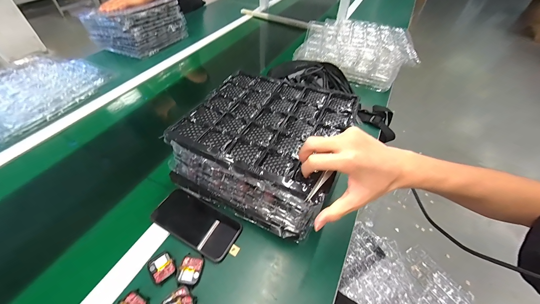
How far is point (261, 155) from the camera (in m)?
0.402
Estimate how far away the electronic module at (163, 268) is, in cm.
37.5
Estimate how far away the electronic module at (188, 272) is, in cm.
37.4
